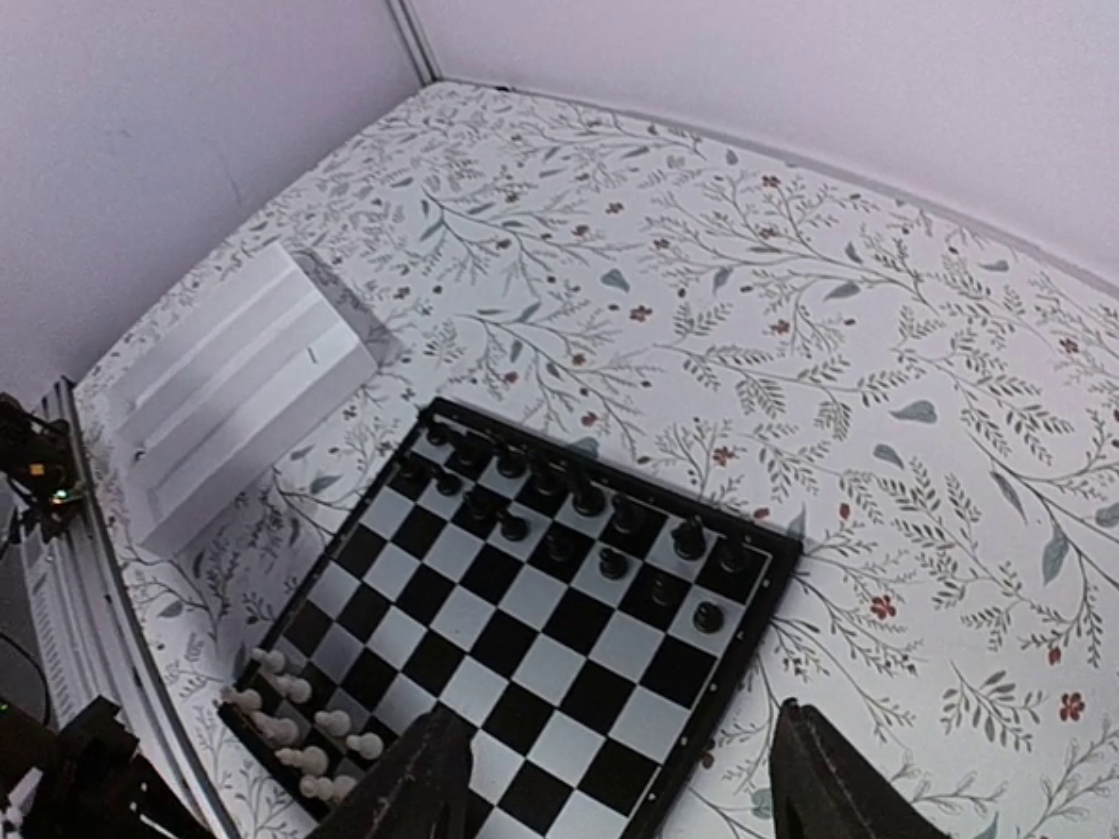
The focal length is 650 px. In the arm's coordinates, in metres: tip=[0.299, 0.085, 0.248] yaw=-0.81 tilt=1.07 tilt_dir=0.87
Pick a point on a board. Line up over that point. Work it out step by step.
Board: pixel (593, 672)
Where the gripper would land: (713, 784)
Offset right in the picture ≈ -0.059 m
Offset up in the picture ≈ 0.064 m
Picture right, in the arm's axes = (cos(yaw), sin(yaw)) = (cos(-0.81), sin(-0.81)) = (0.689, -0.724)
Picture up, in the arm's axes = (-sin(yaw), cos(yaw)) = (0.724, 0.689)
Move = offset right × picture right + offset up × picture up = -0.059 × (0.689, -0.724) + 0.064 × (0.724, 0.689) = (0.006, 0.087) m
Target = tip + move = (0.299, 0.085) + (0.006, 0.087) = (0.305, 0.172) m
Length of the move = √(0.006² + 0.087²) = 0.087 m
Lined up before moving (within 0.02 m)? 0.087 ≥ 0.02, so no
